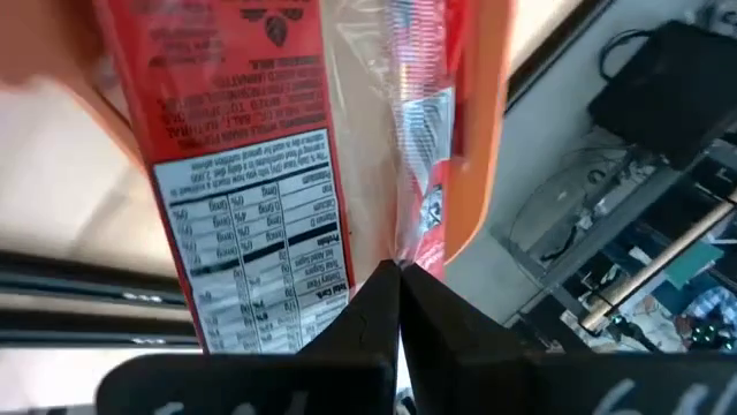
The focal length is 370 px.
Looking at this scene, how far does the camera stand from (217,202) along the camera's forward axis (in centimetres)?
10.1

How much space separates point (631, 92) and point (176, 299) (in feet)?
7.893

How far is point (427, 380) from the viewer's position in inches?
2.92

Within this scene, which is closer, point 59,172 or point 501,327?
point 501,327

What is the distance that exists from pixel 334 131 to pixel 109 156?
204 millimetres

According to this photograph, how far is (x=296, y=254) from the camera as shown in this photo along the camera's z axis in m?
0.113

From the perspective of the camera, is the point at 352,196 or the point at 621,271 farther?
the point at 621,271

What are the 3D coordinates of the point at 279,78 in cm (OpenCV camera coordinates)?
(-2.4, -3.5, 10.0)

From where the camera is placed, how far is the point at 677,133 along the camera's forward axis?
182.0 centimetres

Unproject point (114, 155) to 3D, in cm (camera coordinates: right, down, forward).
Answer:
(-16.4, -3.5, 23.9)

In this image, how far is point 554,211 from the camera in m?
2.515

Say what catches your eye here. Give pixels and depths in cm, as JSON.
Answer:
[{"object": "popcorn bag", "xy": [249, 173], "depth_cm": 10.2}]

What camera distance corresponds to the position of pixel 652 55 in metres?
1.951

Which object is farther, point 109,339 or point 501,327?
point 109,339

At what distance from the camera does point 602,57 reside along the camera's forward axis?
1911 millimetres

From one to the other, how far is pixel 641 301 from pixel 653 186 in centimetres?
65.3

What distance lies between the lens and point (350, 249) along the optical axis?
0.120 meters
